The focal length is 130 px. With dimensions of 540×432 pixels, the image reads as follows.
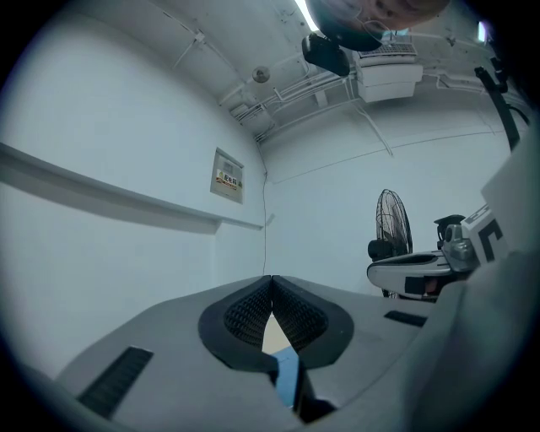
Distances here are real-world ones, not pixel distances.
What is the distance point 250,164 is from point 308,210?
3.558 feet

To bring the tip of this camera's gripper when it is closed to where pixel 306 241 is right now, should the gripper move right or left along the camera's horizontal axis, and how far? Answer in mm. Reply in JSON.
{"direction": "right", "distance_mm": 454}

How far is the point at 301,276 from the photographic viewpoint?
58.81 inches

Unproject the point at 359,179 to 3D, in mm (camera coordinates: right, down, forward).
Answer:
(1121, -434, 1379)

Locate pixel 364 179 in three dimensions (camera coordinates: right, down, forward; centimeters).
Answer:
(117.6, -43.1, 134.7)

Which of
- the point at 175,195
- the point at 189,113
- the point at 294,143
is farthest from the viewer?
the point at 294,143

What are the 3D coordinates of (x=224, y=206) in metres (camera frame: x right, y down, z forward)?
(-0.457, -0.075, 1.233)

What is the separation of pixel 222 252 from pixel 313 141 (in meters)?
2.026

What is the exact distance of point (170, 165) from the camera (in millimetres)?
785

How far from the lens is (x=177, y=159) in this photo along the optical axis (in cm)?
84.5

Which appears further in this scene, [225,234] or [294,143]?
[294,143]

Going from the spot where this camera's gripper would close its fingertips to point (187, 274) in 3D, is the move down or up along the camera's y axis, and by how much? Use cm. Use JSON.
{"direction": "down", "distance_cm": 45.1}

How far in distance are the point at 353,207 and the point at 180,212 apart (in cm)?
180.4

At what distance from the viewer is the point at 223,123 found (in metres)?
1.439

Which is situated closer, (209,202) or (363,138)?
(209,202)

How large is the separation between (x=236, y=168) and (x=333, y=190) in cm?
130.0

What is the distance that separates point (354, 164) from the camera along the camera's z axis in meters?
1.442

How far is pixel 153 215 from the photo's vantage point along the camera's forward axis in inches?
29.55

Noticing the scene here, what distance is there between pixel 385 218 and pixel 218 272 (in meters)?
1.356

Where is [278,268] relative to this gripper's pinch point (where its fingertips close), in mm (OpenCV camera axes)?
(107, 704, 1556)

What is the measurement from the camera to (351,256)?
1.267 metres

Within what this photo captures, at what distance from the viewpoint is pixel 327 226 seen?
4.863 feet

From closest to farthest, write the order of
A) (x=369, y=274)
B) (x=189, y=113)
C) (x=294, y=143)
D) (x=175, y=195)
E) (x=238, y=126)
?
(x=369, y=274)
(x=175, y=195)
(x=189, y=113)
(x=238, y=126)
(x=294, y=143)

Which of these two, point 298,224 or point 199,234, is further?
point 298,224

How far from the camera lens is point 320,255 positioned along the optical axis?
1.450 meters

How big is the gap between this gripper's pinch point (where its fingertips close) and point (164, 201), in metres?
0.967

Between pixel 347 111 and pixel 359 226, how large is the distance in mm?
1891
